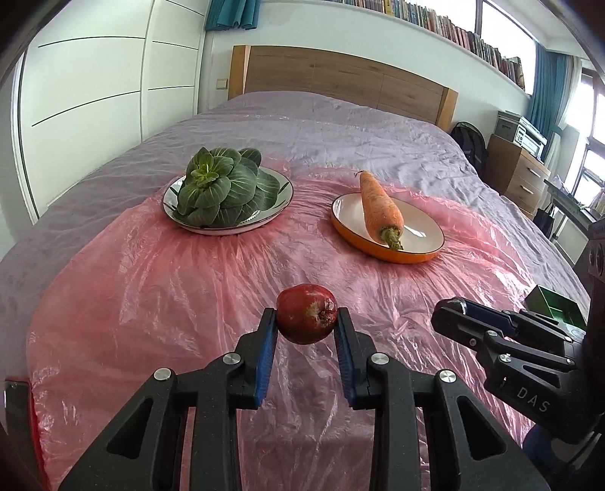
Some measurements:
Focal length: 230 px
farther object (the wooden headboard near (345, 77) | the orange dish near (421, 239)) - the wooden headboard
breadth of the red fruit near (307, 307) - 2.9 cm
farther target (the carrot near (383, 217), the pink plastic sheet near (152, 295)) - the carrot
